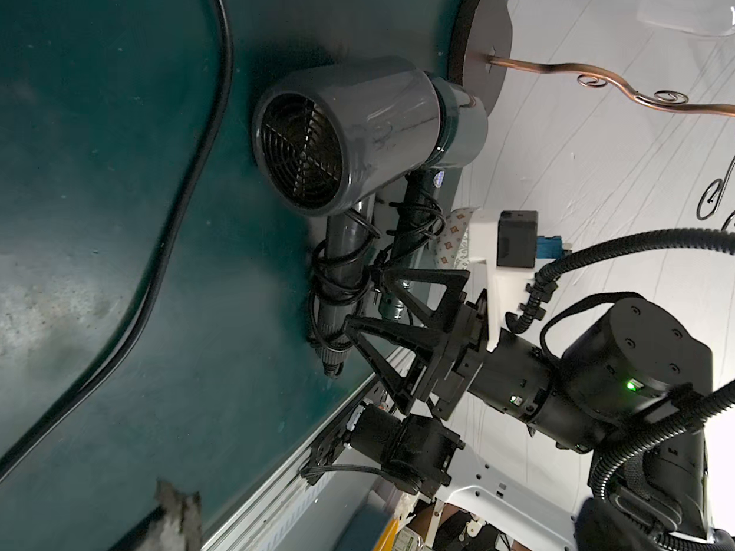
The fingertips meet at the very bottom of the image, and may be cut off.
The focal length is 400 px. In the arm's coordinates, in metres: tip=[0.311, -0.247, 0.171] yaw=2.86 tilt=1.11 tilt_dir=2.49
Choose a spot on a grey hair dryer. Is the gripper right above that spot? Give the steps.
Grey hair dryer: pixel (358, 131)
Where the gripper would land: (9, 288)
Gap right in the picture ≈ 0.150 m
Gap up in the picture ≈ 0.008 m
Picture right, in the arm's axes = (cos(yaw), sin(yaw)) = (cos(2.86), sin(2.86)) = (-0.961, 0.278)
Picture up, in the arm's axes = (-sin(yaw), cos(yaw)) = (-0.278, -0.961)
Move = gap right × picture right + gap up × picture up = 0.150 × (-0.961, 0.278) + 0.008 × (-0.278, -0.961) = (-0.146, 0.034) m
New position = tip + move = (0.311, -0.247) + (-0.146, 0.034) = (0.165, -0.213) m
Distance to move = √((-0.146)² + 0.034²) = 0.150 m
Lined up (within 0.02 m)? 0.150 ≥ 0.02, so no
